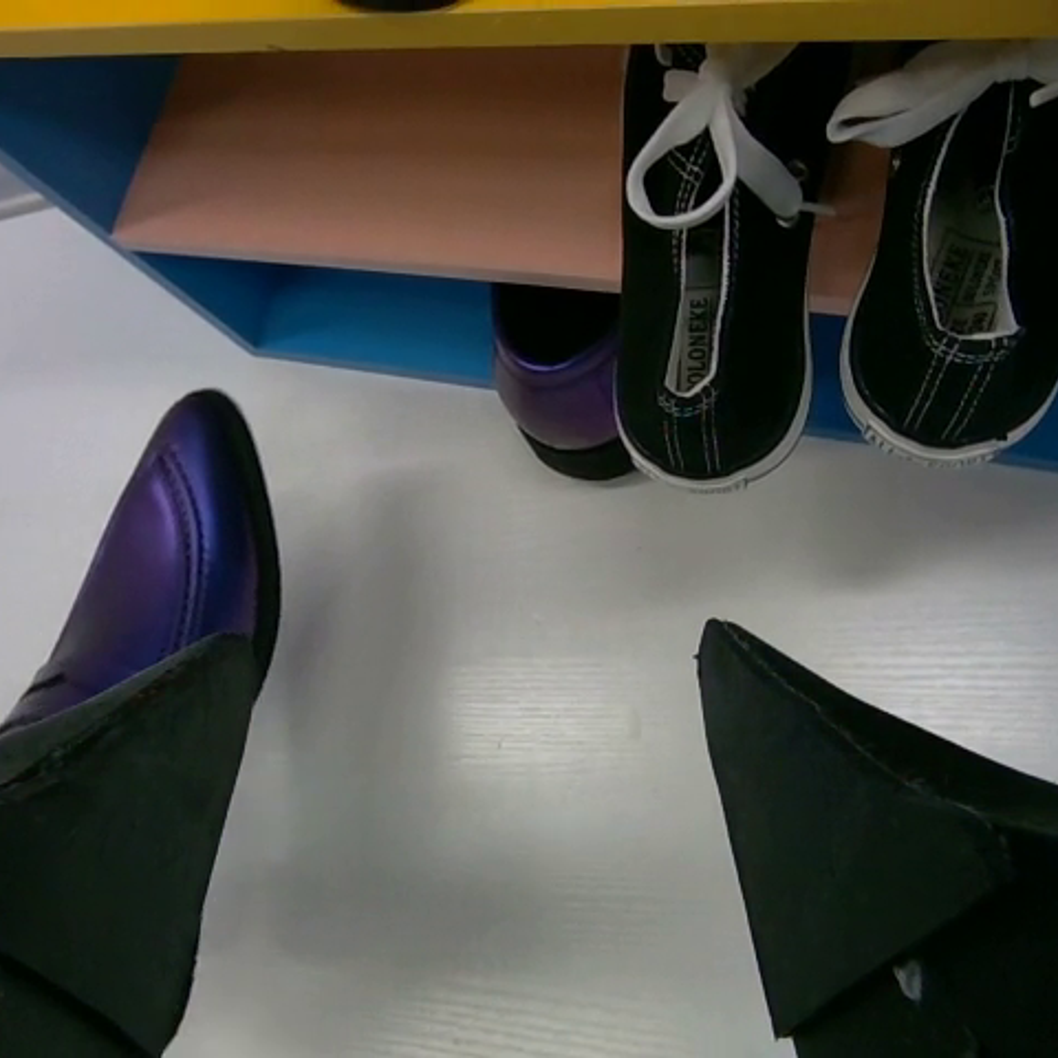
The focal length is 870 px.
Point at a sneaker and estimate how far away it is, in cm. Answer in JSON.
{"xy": [724, 120], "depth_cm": 23.7}
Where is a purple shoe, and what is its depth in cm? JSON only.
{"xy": [556, 336], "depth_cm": 37.2}
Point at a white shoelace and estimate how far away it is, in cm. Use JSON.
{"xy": [909, 100], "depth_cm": 22.6}
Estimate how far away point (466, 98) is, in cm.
38.4
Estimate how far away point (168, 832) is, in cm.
11.0
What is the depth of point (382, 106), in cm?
39.9
